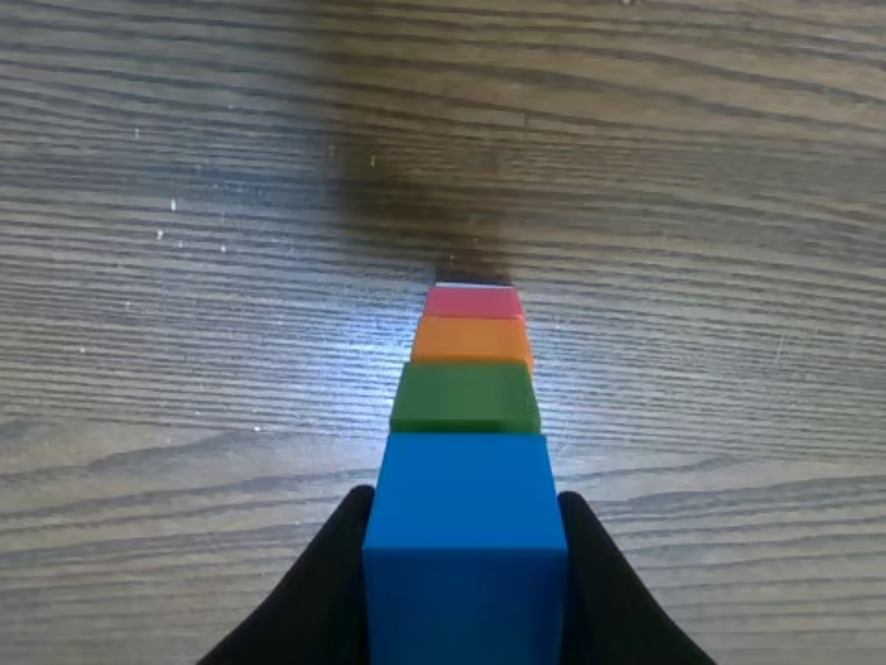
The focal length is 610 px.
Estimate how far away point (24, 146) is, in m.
0.185
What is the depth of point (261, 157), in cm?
18.7
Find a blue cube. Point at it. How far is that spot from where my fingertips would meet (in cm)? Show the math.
Where the fingertips would meet: pixel (464, 524), depth ≈ 9.9 cm
Blue cube: pixel (467, 545), depth ≈ 7.4 cm
Ahead = object depth - fingertip depth = 7.4 - 9.9 = -2.5 cm
Right of the fingertips ≈ 0.0 cm
Down from the fingertips ≈ -0.5 cm
Distance = √(ahead² + right² + down²) = √((-2.5)² + 0.0² + (-0.5)²) = 2.5 cm
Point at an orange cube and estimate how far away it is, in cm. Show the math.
Pixel: (454, 340)
Edges: (417, 337), (529, 344)
Span in the image = √((529 - 417)² + (344 - 337)²) = 112 px
Actual span ≈ 2.4 cm
Distance from the camera = focal length · actual span / span in the image = 610 · 2.4 / 112 = 13.1 cm
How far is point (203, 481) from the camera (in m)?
0.222
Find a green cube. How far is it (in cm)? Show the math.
Pixel: (458, 396)
Edges: (395, 398), (534, 398)
Span in the image = 534 - 395 = 139 px
Actual span ≈ 2.4 cm
Distance from the camera = focal length · actual span / span in the image = 610 · 2.4 / 139 = 10.5 cm
